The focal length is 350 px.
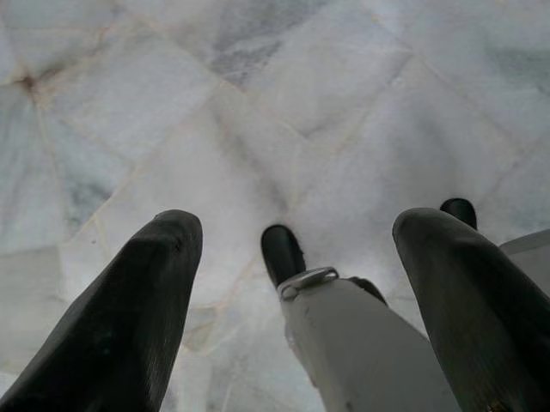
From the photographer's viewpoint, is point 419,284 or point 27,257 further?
point 27,257

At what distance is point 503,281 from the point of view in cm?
6.4

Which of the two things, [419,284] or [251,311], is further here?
[251,311]

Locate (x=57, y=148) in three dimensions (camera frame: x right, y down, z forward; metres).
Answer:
(-0.416, -0.109, 0.640)

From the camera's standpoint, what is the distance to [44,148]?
641 mm

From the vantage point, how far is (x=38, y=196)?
64.5cm

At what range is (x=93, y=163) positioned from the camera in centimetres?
63.9

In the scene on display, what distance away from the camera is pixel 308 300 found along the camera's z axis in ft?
1.023

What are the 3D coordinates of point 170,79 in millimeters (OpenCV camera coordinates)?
(-200, -232, 628)

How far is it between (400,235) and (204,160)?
0.567 meters

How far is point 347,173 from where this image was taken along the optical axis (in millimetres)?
628

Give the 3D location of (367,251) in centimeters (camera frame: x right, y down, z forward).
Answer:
(15.9, 8.1, 63.5)

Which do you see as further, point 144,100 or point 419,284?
point 144,100

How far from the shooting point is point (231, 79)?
2.051 feet

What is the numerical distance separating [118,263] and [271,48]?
626 mm

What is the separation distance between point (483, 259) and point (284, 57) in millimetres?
619

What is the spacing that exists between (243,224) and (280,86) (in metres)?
0.259

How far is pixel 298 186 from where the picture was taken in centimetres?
63.1

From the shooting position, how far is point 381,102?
2.039 ft

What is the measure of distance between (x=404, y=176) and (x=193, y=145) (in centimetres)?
38.6

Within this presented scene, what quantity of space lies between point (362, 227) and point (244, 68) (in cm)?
35.9
